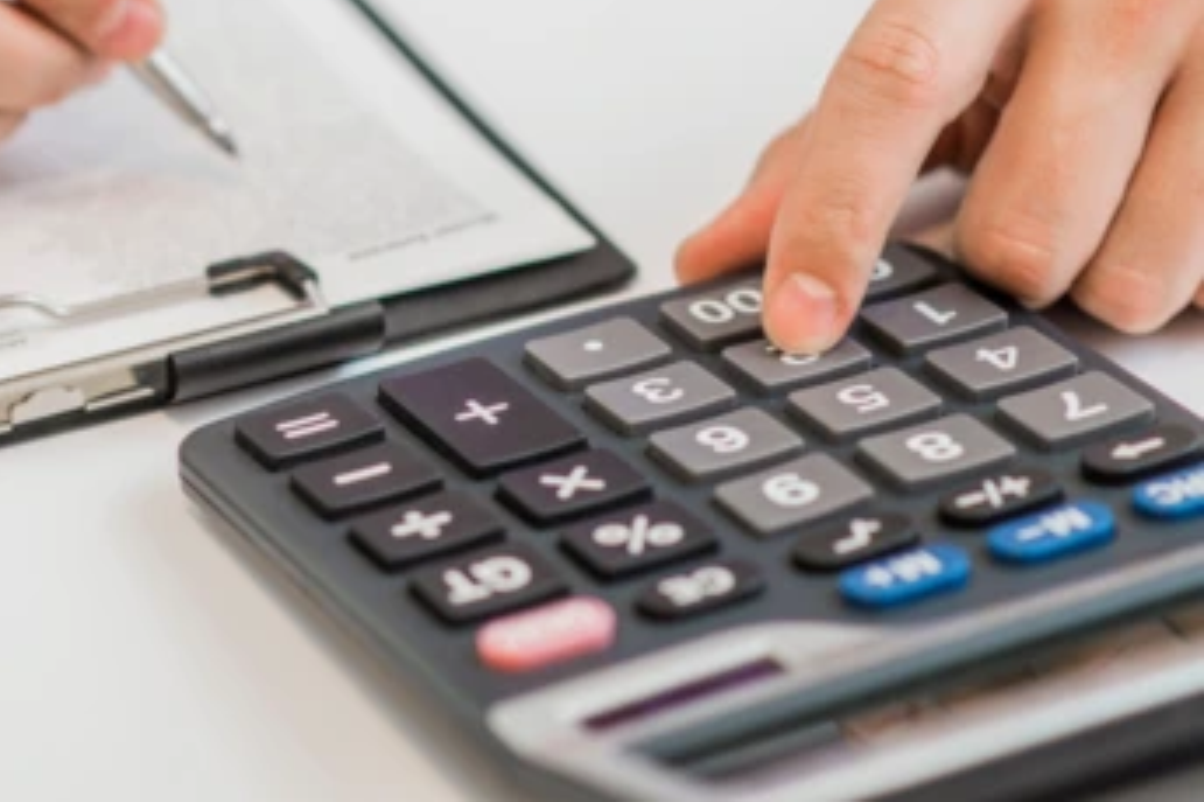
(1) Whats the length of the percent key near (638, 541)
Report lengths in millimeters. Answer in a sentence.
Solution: Lengthwise, the percent key near (638, 541) comes in at around 20 millimeters.
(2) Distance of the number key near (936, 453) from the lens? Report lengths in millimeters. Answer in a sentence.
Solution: The distance between the camera and the number key near (936, 453) comes out to 553 millimeters.
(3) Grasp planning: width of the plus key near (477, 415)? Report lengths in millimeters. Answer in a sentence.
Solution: The span of the plus key near (477, 415) from edge to edge is 15 millimeters.
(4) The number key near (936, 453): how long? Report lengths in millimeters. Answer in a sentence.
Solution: The physical length of the number key near (936, 453) comes to roughly 21 millimeters.
